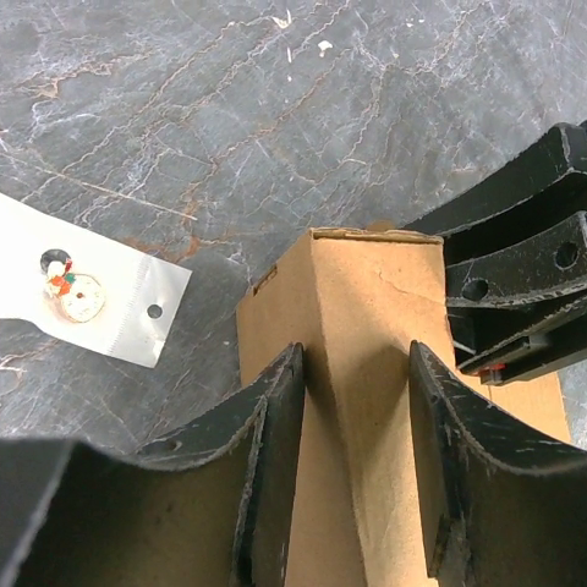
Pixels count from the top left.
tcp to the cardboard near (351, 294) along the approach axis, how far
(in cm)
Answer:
1.3
